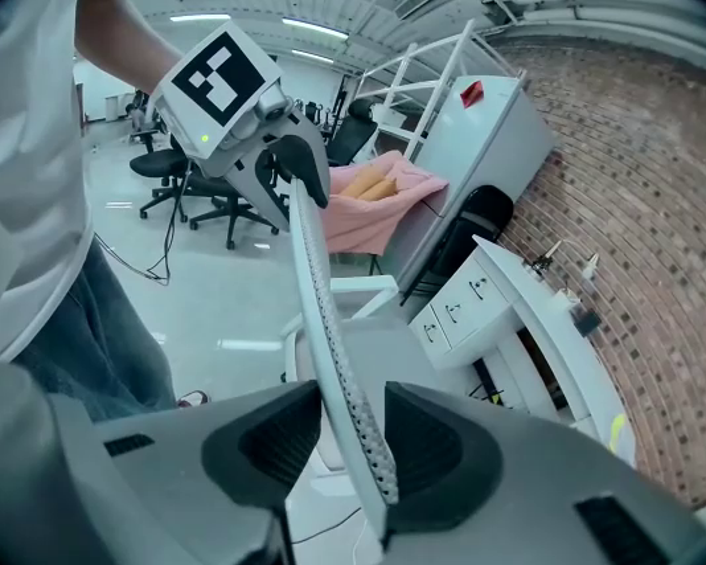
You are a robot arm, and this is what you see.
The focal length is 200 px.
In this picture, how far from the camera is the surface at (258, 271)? Maybe 1216 mm.
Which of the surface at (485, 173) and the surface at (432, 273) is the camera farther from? The surface at (432, 273).
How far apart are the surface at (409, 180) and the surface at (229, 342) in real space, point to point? Roughly 1310 mm in a straight line.
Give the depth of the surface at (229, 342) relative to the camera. Its depth is about 855 mm.
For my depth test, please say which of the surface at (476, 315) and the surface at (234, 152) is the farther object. The farther one is the surface at (476, 315).
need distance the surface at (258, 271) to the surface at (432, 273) The distance is about 1122 mm.
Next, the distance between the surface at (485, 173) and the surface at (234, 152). The distance is about 1206 mm.
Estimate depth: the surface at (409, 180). About 1100 mm from the camera.
